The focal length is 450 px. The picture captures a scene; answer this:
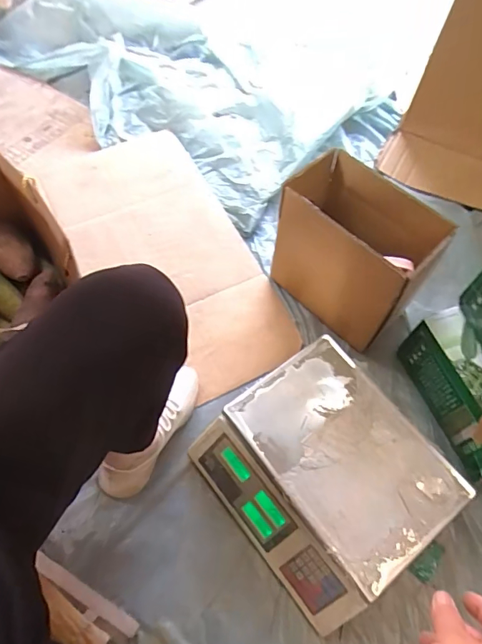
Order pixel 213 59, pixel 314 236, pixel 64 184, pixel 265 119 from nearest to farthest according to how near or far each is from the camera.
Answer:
pixel 314 236, pixel 64 184, pixel 265 119, pixel 213 59

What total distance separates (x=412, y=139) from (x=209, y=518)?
1072mm

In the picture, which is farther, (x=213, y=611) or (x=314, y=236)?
(x=314, y=236)

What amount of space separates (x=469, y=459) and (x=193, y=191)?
2.658ft

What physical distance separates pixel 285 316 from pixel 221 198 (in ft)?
1.170

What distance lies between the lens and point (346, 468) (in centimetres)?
67.8

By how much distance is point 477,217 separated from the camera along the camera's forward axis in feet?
3.528

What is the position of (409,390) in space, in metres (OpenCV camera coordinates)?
(0.329, 0.133, 0.869)

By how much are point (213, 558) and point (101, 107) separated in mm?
1113

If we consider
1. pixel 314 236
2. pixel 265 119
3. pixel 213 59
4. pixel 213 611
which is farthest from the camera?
pixel 213 59

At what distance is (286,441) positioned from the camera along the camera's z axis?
0.689 metres

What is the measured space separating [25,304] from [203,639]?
2.000 feet

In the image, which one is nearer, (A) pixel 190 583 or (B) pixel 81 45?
(A) pixel 190 583

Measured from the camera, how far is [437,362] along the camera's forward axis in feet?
2.511

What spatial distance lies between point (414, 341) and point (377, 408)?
0.549 feet

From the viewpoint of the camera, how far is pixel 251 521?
70.3cm

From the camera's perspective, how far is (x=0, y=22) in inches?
54.87

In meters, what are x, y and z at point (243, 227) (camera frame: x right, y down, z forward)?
(0.005, -0.217, 1.030)

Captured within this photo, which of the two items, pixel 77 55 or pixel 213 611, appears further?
pixel 77 55

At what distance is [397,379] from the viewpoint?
2.876 ft

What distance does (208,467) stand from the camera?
0.745 m

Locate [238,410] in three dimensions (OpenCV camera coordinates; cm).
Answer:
(-0.4, 14.0, 70.8)

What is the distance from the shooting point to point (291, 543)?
0.665 m
